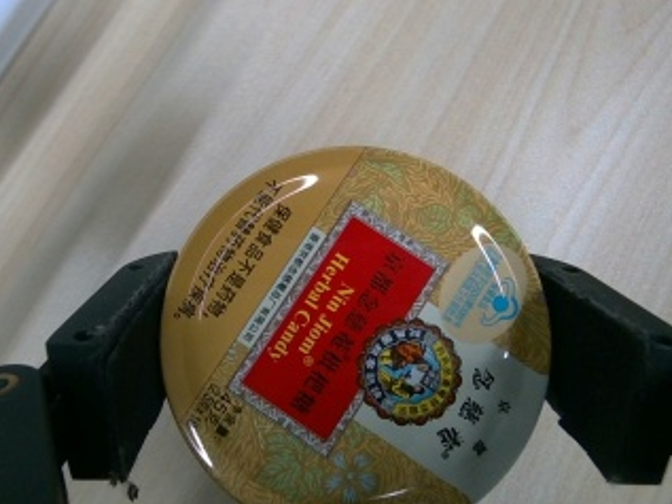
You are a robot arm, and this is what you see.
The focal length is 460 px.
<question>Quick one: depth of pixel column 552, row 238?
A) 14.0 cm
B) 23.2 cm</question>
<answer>A</answer>
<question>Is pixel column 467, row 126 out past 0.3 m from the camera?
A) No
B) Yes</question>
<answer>A</answer>
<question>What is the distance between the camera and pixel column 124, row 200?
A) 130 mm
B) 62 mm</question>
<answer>A</answer>
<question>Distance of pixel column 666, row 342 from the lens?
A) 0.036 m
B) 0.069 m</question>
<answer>B</answer>
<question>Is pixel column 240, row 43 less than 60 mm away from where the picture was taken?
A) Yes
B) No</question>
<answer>B</answer>
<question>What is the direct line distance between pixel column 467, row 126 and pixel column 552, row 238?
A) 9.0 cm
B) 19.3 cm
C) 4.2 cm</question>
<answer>C</answer>
